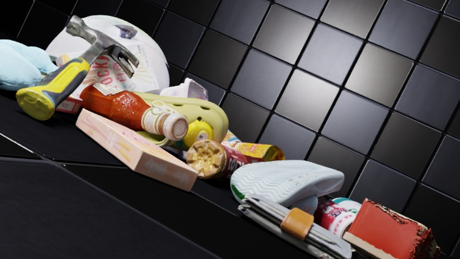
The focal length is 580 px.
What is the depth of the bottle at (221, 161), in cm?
90.7
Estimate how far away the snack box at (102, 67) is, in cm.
92.7
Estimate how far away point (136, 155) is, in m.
0.669
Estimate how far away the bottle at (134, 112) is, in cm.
80.3
